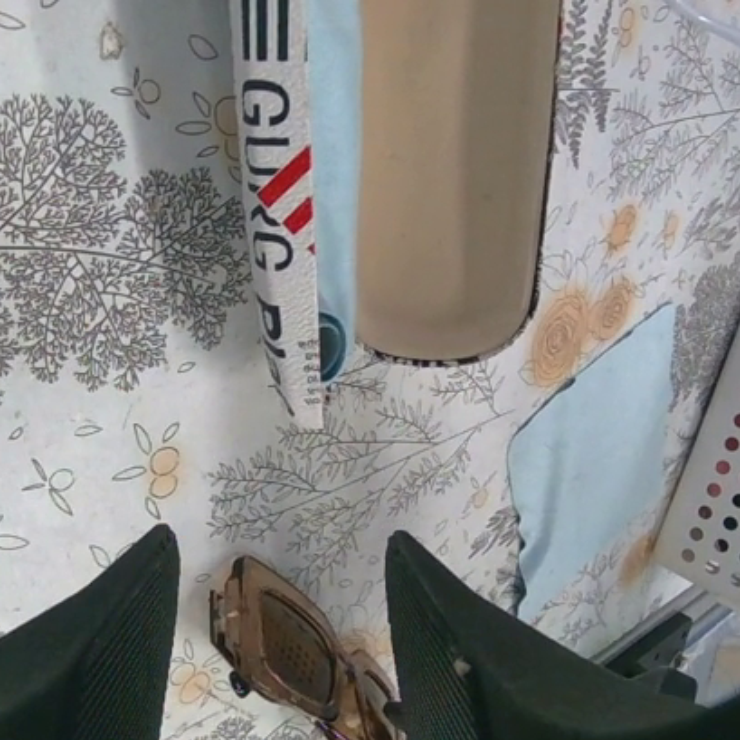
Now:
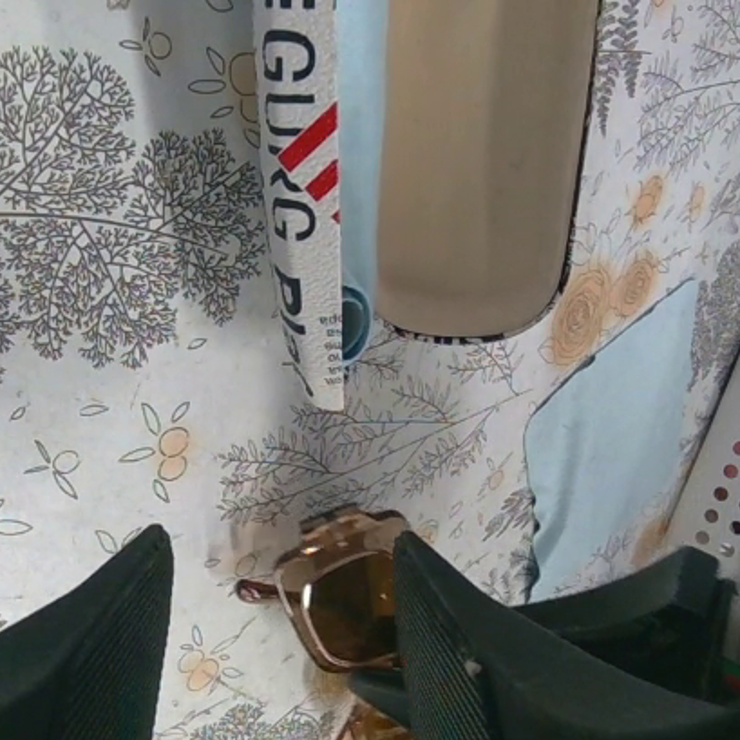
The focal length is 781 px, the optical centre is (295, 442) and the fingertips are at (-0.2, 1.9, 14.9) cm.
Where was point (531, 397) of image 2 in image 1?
[512, 417]
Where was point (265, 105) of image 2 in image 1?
[245, 147]
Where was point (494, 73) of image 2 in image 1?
[464, 112]
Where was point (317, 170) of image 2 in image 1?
[293, 206]
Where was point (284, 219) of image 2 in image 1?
[264, 251]
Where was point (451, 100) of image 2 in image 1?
[424, 137]
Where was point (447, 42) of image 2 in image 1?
[419, 84]
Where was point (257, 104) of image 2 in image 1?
[238, 144]
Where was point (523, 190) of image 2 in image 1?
[493, 221]
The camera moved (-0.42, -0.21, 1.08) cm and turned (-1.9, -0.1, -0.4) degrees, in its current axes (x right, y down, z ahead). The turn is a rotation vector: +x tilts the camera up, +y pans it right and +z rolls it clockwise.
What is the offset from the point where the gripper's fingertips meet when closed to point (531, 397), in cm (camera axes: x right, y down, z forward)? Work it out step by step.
In image 1: (512, 417)
Lens distortion: small
Without the rotation = (512, 417) rotated by (1.9, 0.1, 0.4) degrees = (514, 393)
Shift in x = 514 - 531 = -17 px
Pixels from centre = 514 - 295 = 219 px
Depth = (focal length * move right - pixels from centre * move ahead) / shift = (781 * (-0.42) - 219 * 1.08) / (-17) = (-328.02 - 236.52) / (-17) = -564.54 / (-17) = 33.2 cm
Right of the camera = (x - centre x) * depth / focal length = (531 - 295) * 33.2 / 781 = 10.0 cm
Down from the camera = (y - centre y) * depth / focal length = (397 - 442) * 33.2 / 781 = -1.9 cm
From the fingertips = (right, down, depth) - fingertips = (10.0, -1.9, 33.2) - (-0.2, 1.9, 14.9) = (10.2, -3.8, 18.3) cm
Between the fingers? no
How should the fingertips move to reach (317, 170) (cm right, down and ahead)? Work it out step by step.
In image 1: (293, 206)
Lens distortion: small
Without the rotation = (293, 206) rotated by (1.9, 0.1, 0.4) degrees = (296, 177)
Shift in x = 296 - 317 = -21 px
Pixels from centre = 296 - 295 = 1 px
Depth = (focal length * move right - pixels from centre * move ahead) / shift = (781 * (-0.42) - 1 * 1.08) / (-21) = (-328.02 - 1.08) / (-21) = -329.1 / (-21) = 15.7 cm
Right of the camera = (x - centre x) * depth / focal length = (317 - 295) * 15.7 / 781 = 0.4 cm
Down from the camera = (y - centre y) * depth / focal length = (170 - 442) * 15.7 / 781 = -5.5 cm
From the fingertips = (right, down, depth) - fingertips = (0.4, -5.5, 15.7) - (-0.2, 1.9, 14.9) = (0.6, -7.4, 0.8) cm
Between the fingers? no
